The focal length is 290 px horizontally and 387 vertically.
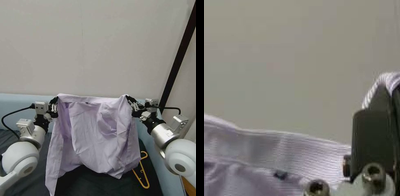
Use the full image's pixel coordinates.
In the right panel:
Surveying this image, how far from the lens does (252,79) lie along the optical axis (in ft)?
3.80

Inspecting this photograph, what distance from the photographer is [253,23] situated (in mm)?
1083

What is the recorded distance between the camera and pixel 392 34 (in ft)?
2.38

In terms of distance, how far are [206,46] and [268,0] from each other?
421mm

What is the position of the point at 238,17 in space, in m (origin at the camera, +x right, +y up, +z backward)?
(-0.225, 0.223, -1.128)

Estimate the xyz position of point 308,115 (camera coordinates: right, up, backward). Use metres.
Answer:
(0.025, -0.046, -1.006)

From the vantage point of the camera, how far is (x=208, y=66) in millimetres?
1334

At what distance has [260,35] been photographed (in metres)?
1.07

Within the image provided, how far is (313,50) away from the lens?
3.035 feet

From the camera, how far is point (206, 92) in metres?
1.39

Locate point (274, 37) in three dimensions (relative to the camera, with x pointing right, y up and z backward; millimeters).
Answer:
(-88, 156, -1027)

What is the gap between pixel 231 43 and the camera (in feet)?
3.91

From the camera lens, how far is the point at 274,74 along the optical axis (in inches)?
42.12
